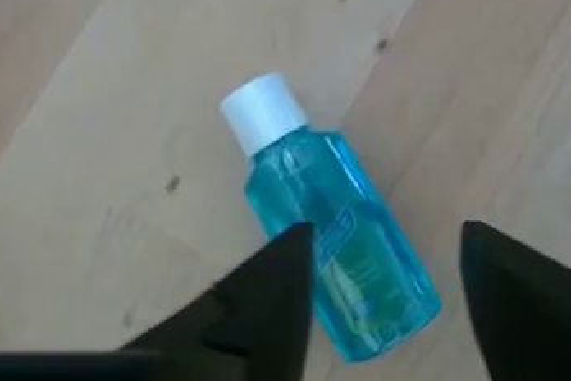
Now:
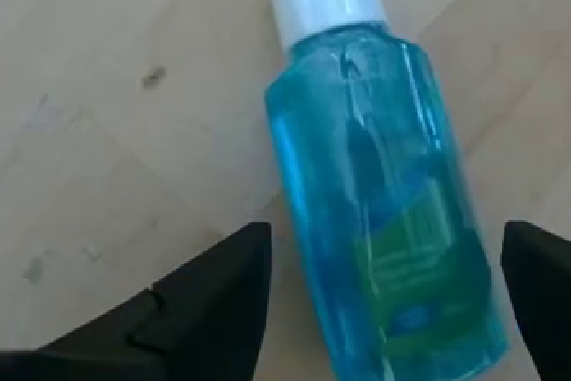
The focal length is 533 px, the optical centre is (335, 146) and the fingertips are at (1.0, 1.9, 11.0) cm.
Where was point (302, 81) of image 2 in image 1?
[264, 177]
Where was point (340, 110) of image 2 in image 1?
[293, 192]
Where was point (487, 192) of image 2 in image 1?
[409, 215]
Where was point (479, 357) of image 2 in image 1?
[421, 316]
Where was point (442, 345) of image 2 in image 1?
[395, 316]
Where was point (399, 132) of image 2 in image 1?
[333, 195]
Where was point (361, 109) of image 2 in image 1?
[307, 186]
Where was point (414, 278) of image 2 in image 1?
[364, 282]
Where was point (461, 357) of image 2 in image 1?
[410, 319]
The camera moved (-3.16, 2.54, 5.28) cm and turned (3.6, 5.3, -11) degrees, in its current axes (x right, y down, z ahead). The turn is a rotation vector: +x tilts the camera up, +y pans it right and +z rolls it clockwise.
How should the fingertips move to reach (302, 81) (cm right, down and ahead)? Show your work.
Match in image 1: (264, 177)
Lens distortion: small
With the camera's turn undone = (264, 177) rotated by (-3.6, -5.3, 11) degrees = (205, 192)
Shift in y = 192 - 81 = 111 px
Pixels from centre = 192 - 146 = 46 px
Depth = (focal length · move down - pixels from centre · move ahead) / shift = (533 · 2.54 - 46 · 5.28) / 111 = (1353.82 - 242.88) / 111 = 1110.94 / 111 = 10.0 cm
Right of the camera = (x - centre x) · depth / focal length = (302 - 335) · 10.0 / 533 = -0.6 cm
Down from the camera = (y - centre y) · depth / focal length = (81 - 146) · 10.0 / 533 = -1.2 cm
From the fingertips = (right, down, depth) - fingertips = (-0.6, -1.2, 10.0) - (1.0, 1.9, 11.0) = (-1.6, -3.1, -1.0) cm
Would closing now pinch that exact spot? no
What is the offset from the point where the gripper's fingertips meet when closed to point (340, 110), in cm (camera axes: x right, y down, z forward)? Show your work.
Match in image 1: (293, 192)
Lens distortion: small
With the camera's turn undone = (293, 192) rotated by (-3.6, -5.3, 11) degrees = (231, 213)
Shift in x = 231 - 340 = -109 px
Pixels from centre = 231 - 335 = -104 px
Depth = (focal length · move right - pixels from centre · move ahead) / shift = (533 · (-3.16) - (-104) · 5.28) / (-109) = (-1684.28 - (-549.12)) / (-109) = -1135.16 / (-109) = 10.4 cm
Right of the camera = (x - centre x) · depth / focal length = (340 - 335) · 10.4 / 533 = 0.1 cm
Down from the camera = (y - centre y) · depth / focal length = (110 - 146) · 10.4 / 533 = -0.7 cm
From the fingertips = (right, down, depth) - fingertips = (0.1, -0.7, 10.4) - (1.0, 1.9, 11.0) = (-0.9, -2.6, -0.6) cm
Would closing now pinch that exact spot? no
